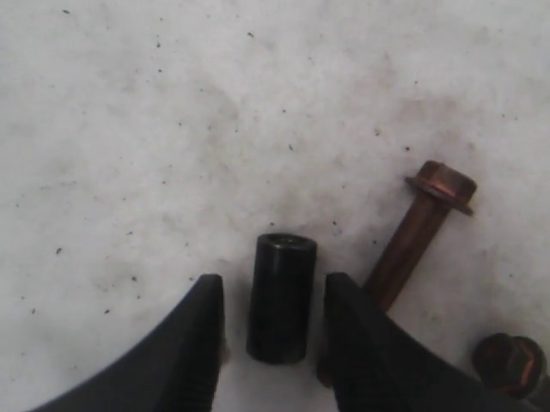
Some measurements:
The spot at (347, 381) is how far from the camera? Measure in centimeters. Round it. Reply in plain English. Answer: Depth: 9 centimetres.
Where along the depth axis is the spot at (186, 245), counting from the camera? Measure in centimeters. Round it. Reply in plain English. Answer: I'd estimate 13 centimetres.
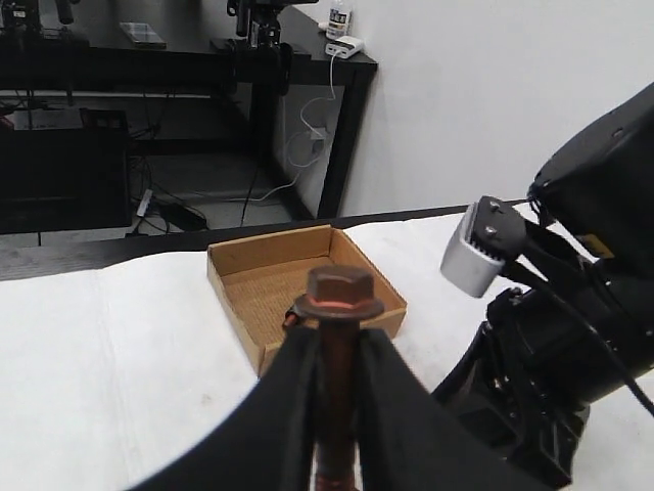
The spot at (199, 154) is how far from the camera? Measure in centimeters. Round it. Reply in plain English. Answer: Depth: 229 centimetres.
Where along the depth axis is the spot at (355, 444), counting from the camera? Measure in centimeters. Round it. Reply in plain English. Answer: I'd estimate 11 centimetres.
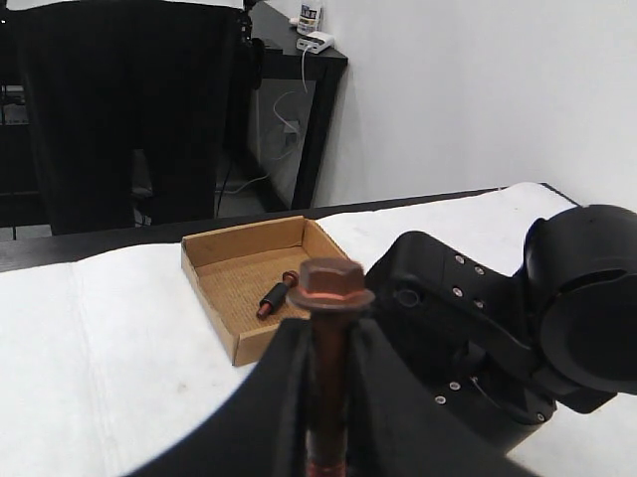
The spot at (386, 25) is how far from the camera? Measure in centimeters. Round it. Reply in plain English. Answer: Depth: 128 centimetres.
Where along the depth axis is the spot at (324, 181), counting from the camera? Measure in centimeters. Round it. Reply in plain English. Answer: I'd estimate 171 centimetres.
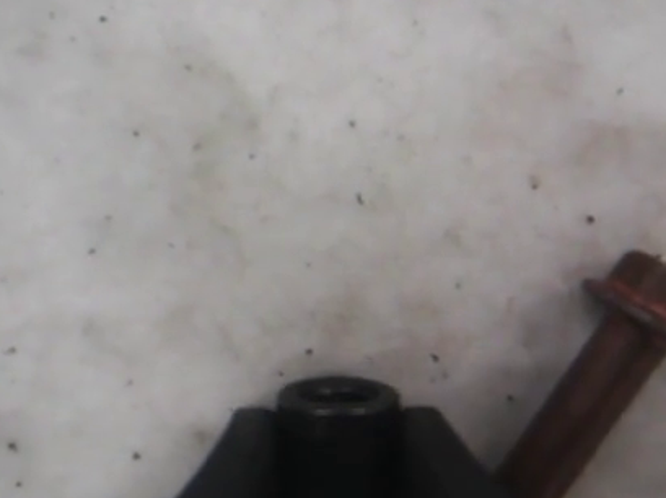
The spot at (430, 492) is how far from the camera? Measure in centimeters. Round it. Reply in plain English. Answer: Depth: 9 centimetres.
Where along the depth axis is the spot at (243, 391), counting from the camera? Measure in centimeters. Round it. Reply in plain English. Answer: I'd estimate 12 centimetres.
